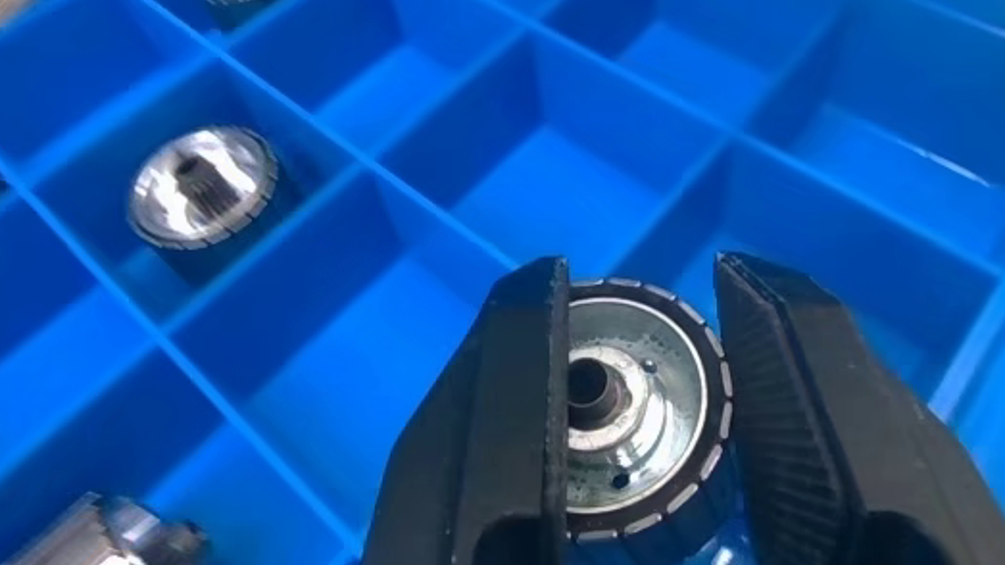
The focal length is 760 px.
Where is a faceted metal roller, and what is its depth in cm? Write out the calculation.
Location: (210, 191)
Edge pixels: (151, 242), (267, 145)
Apparent span = √((267 − 151)² + (242 − 145)²) = 151 px
Physical span ≈ 3.4 cm
Depth = focal length × physical span ÷ apparent span = 760 × 3.4 ÷ 151 = 17.1 cm
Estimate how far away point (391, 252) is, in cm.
17.8
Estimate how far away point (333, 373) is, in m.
0.166
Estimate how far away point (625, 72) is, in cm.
16.8
